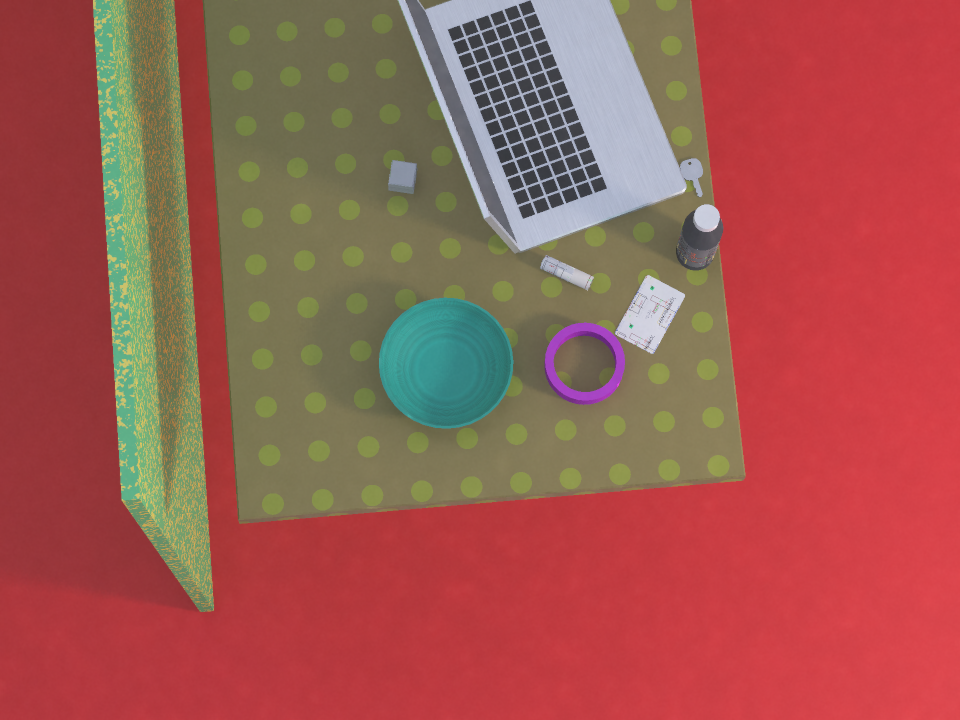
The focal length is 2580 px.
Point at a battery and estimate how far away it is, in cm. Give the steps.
Location: (566, 272)
Opposite edges: (542, 261), (591, 283)
Size in pixels = sqrt((591 - 542)^2 + (283 - 261)^2) = 54 px
Physical size: about 6.6 cm
Depth = focal length * physical size / size in pixels = 2580 * 6.6 / 54 = 315.3 cm
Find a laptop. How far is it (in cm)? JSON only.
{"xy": [545, 113], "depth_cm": 320.2}
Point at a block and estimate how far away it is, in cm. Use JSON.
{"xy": [402, 177], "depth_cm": 316.1}
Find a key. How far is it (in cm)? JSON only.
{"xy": [692, 173], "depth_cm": 319.5}
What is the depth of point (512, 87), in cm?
320.8
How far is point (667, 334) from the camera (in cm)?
315.0
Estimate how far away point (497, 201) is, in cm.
312.3
